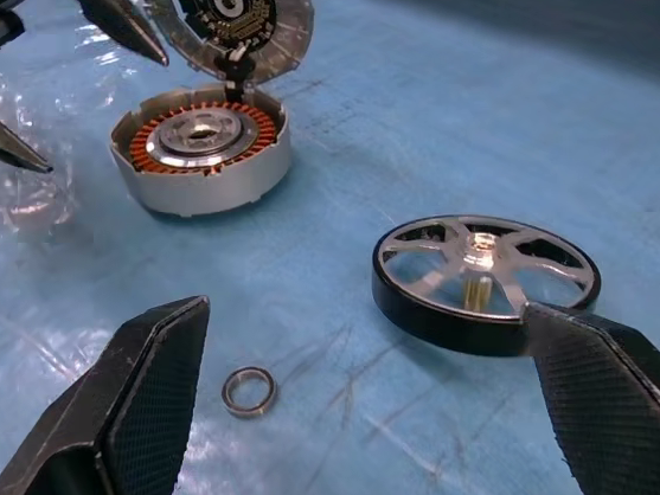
Prompt: The rotor at (485, 281) is less than 8 centimetres from camera, true? Write 1 for yes and 0 for no.
Response: 0

Prompt: Of the point at (416, 359) and the point at (64, 150), which has the smaller depth?
Response: That would be the point at (416, 359).

Prompt: When you look at this picture and think about how far things are from the camera, which would you say is nearer, the point at (489, 212) or the point at (609, 135)?
Response: The point at (489, 212), I think.

Prompt: Is the point at (254, 148) nearer than 10 centimetres to the camera or not? Write 1 for yes and 0 for no.
Response: 0

Prompt: depth of the point at (373, 38)
(Unit: centimeters)
Response: About 41.7 centimetres from the camera.

Prompt: From the point at (416, 359), how far is the rotor at (485, 281) in centimeters?
Response: It's about 4.0 centimetres.

Prompt: If I drew a straight line from the point at (64, 150) to the point at (609, 135), how long would it be in centimeters?
Response: Around 35.4 centimetres, point to point.

